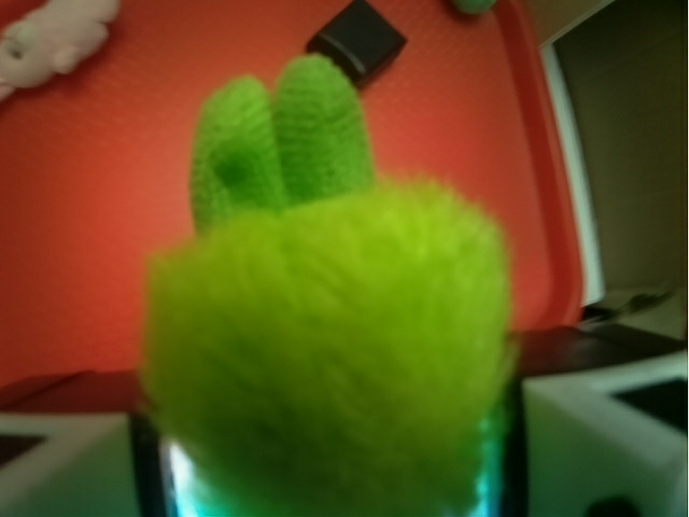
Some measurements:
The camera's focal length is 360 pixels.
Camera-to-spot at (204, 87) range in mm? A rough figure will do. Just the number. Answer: 199
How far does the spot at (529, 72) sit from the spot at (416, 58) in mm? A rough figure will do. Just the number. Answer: 86
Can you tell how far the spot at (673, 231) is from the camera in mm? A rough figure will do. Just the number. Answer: 210
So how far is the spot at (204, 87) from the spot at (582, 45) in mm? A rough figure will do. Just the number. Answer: 263
